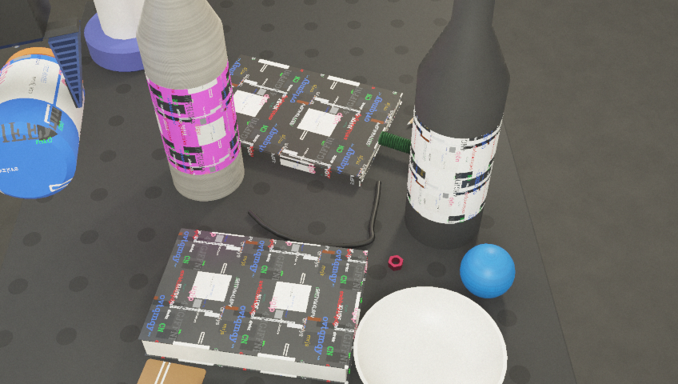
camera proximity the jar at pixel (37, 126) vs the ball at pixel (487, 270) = The jar.
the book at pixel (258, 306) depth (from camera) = 25.6 inches.
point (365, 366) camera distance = 24.5 inches.
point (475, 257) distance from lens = 26.1 inches.
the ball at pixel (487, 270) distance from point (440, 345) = 3.0 inches.
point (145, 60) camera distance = 25.6 inches.
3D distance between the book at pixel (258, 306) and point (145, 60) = 9.3 inches.
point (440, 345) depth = 25.6 inches.
